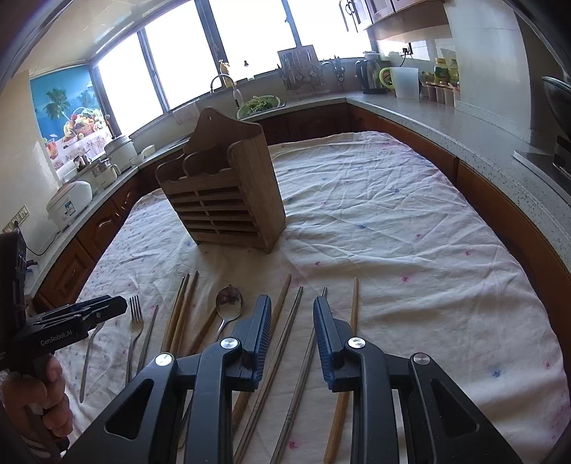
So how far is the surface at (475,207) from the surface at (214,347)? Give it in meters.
It comes to 0.45 m.
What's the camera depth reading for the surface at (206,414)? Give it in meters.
About 0.04 m from the camera.
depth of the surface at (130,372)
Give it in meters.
Roughly 0.18 m.
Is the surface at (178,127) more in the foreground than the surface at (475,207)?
nope
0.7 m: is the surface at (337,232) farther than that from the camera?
nope
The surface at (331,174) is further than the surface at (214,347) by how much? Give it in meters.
That's about 0.32 m.
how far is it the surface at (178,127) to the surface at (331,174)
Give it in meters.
1.78 m or so.
